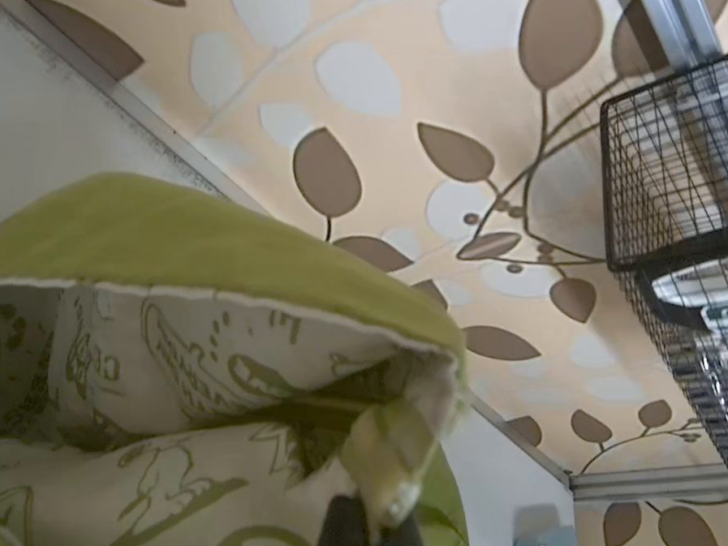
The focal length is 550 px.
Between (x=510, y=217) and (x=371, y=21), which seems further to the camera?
(x=510, y=217)

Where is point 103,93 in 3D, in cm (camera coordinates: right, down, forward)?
(-23.6, -15.4, 48.3)

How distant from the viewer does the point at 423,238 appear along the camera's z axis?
59.8cm

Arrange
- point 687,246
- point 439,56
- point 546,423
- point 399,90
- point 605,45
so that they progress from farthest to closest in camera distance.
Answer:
point 546,423
point 399,90
point 439,56
point 605,45
point 687,246

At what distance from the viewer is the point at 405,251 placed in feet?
2.042

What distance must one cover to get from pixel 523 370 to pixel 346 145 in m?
0.421

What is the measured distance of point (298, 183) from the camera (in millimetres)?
573

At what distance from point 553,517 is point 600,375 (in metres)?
0.274

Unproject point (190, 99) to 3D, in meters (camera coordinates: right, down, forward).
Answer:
(-0.168, -0.160, 0.518)

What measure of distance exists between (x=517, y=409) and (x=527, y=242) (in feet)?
1.204

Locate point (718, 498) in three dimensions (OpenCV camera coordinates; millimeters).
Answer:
(563, 329, 887)

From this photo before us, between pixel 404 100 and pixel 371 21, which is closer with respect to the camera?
pixel 371 21

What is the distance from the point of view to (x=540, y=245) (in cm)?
57.1

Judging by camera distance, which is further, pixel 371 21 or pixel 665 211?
pixel 665 211

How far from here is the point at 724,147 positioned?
0.405 metres

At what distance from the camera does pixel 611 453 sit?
3.008 ft

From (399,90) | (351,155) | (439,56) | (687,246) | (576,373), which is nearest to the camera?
(687,246)

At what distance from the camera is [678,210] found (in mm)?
475

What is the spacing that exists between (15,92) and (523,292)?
1.748 ft

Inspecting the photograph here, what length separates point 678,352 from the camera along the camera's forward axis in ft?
1.296

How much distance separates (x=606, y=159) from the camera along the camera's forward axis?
0.371 metres

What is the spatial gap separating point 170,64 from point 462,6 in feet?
0.893

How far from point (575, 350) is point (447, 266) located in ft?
0.718
